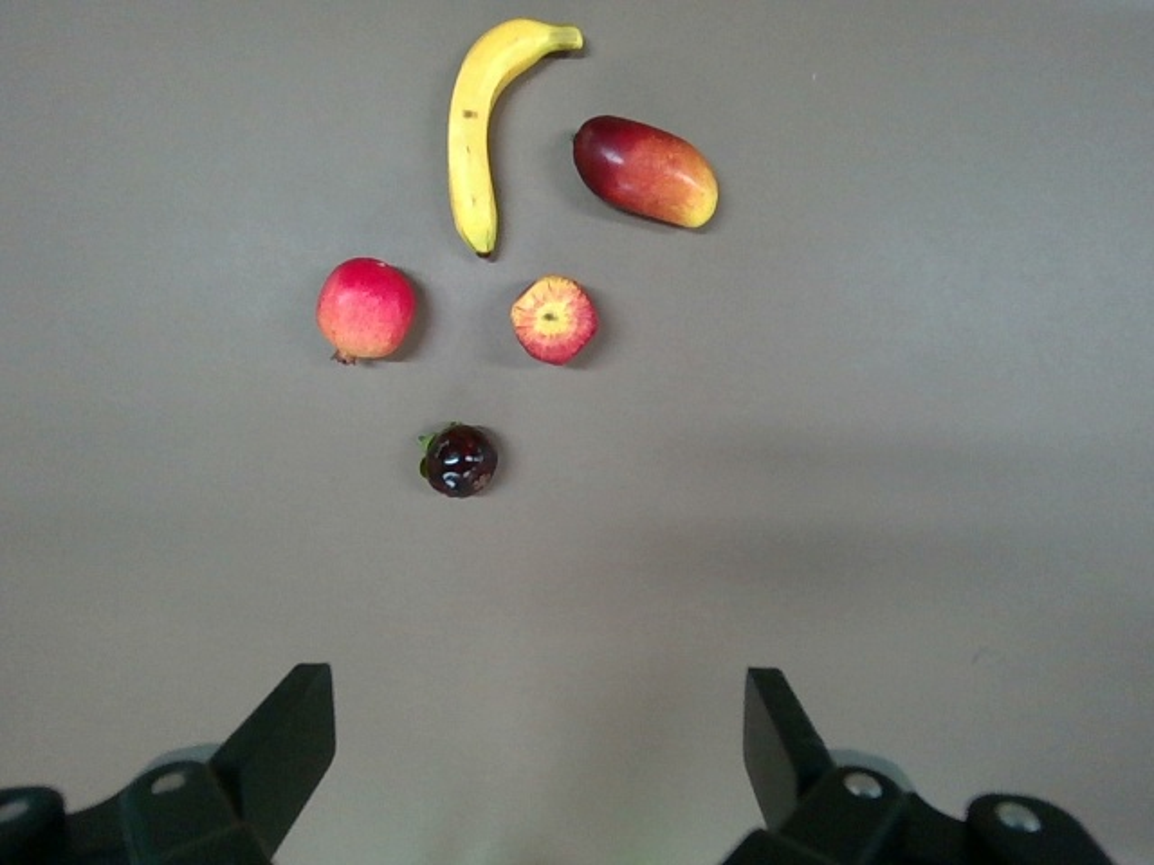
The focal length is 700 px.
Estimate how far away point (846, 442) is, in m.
0.610
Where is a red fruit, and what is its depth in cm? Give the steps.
Location: (366, 305)
Endpoints: (339, 360), (387, 264)
Apparent size = √((387 − 339)² + (360 − 264)²) = 107 px
True size ≈ 8.6 cm
Depth = focal length × true size / apparent size = 700 × 8.6 / 107 = 56.3 cm
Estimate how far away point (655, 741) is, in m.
0.653
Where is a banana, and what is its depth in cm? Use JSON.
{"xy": [514, 44], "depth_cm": 53.9}
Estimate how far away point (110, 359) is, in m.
0.608
